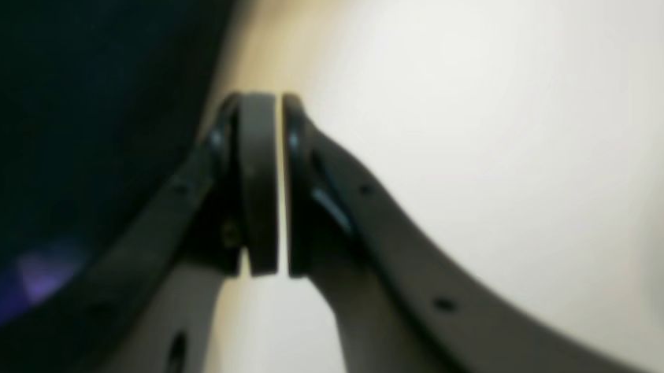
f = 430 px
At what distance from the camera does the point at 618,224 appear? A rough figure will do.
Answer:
19 centimeters
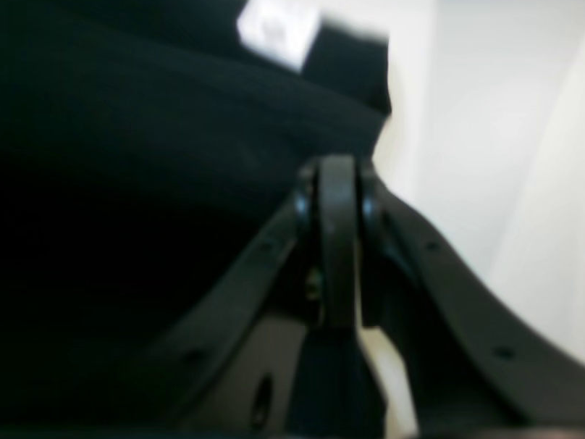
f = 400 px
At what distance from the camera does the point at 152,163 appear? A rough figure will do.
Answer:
18 centimeters
